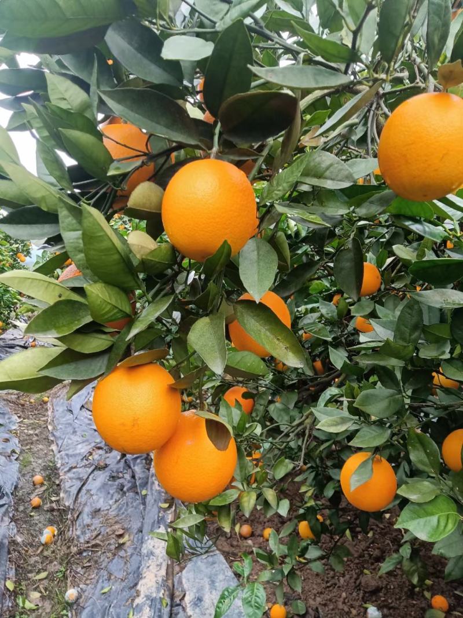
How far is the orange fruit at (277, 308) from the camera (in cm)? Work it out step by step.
Opposite edges: (266, 292), (266, 357)
Actual span ≈ 11.4 cm
Span in the image = 357 - 292 = 65 px
Focal length ≈ 420 px
Distance = focal length · actual span / span in the image = 420 · 11.4 / 65 = 73.7 cm
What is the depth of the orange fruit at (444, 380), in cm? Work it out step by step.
Opposite edges: (434, 372), (455, 389)
Actual span ≈ 6.1 cm
Span in the image = √((455 - 434)² + (389 - 372)²) = 27 px
Distance = focal length · actual span / span in the image = 420 · 6.1 / 27 = 94.9 cm
